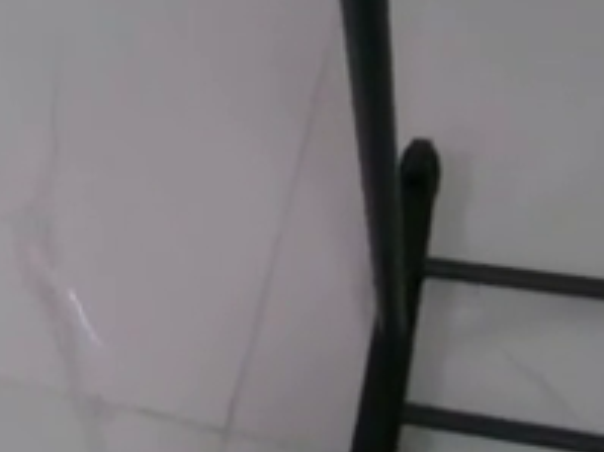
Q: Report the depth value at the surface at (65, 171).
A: 40.1 inches
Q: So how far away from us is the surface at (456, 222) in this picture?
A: 37.6 inches
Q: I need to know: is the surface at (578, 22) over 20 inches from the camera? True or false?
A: true
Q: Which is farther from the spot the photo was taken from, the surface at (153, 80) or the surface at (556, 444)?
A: the surface at (153, 80)
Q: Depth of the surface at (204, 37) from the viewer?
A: 42.5 inches
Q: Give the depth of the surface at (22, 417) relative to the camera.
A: 35.4 inches
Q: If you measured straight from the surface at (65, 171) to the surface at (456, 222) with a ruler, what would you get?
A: 15.7 inches
